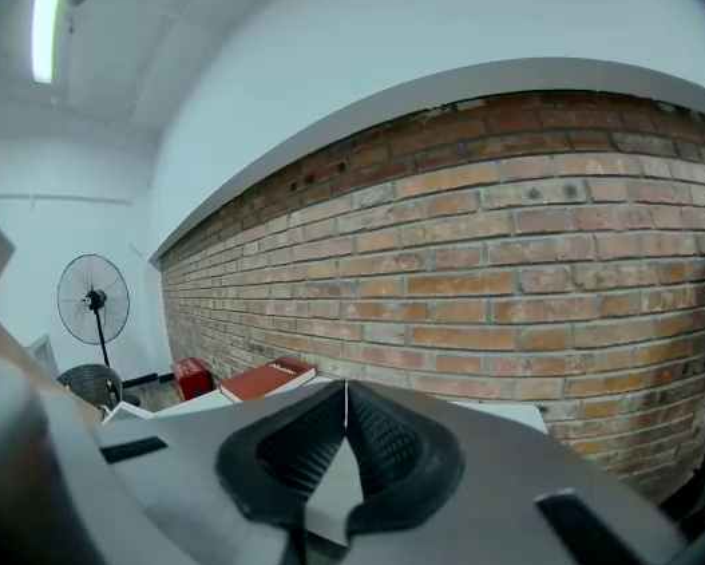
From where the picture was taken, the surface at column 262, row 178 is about 612 mm away.
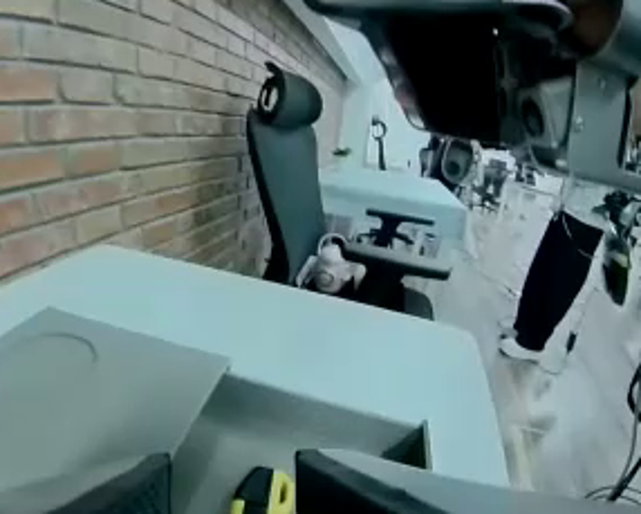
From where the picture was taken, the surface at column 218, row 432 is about 210 mm away.
